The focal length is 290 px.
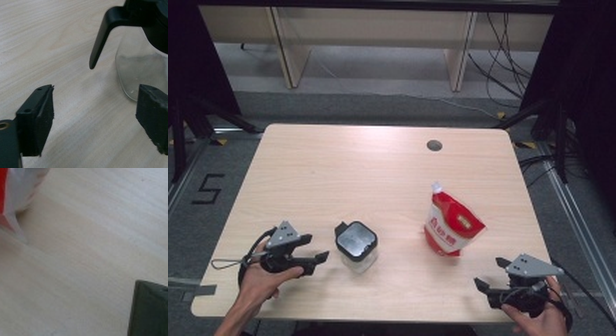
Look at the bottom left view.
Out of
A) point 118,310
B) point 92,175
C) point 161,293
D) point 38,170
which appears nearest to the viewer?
point 161,293

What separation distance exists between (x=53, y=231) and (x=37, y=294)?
1.92 inches

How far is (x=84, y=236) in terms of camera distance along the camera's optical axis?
19.2cm

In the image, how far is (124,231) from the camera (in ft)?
0.665

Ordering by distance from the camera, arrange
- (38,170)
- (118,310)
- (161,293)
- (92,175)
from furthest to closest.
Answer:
(92,175)
(118,310)
(38,170)
(161,293)

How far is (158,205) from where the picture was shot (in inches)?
8.87

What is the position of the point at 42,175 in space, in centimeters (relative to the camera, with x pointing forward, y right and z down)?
(14.8, -2.1, -3.9)

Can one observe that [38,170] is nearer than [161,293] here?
No

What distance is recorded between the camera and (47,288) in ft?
0.534

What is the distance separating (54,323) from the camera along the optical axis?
0.150m

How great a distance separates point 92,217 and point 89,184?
0.034m

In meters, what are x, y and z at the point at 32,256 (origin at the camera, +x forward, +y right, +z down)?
(0.174, -0.032, 0.003)

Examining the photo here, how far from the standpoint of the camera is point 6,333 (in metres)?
0.140

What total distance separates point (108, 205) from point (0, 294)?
0.340 feet

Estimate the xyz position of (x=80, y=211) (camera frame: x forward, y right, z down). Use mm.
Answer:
(206, -3, -27)

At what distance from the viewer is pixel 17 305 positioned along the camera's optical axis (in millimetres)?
152

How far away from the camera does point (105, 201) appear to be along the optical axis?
217 mm

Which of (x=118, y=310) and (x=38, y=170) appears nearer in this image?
(x=38, y=170)

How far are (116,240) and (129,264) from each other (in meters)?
0.019

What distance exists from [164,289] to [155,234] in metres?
0.114

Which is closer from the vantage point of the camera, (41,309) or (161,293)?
(161,293)

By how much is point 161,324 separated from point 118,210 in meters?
0.135

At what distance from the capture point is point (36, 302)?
15.5 cm
